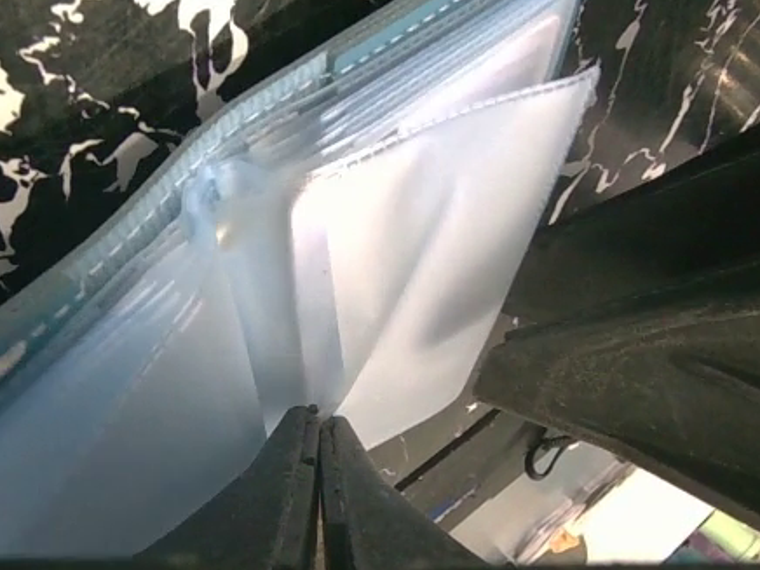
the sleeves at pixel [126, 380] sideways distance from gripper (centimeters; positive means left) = 3
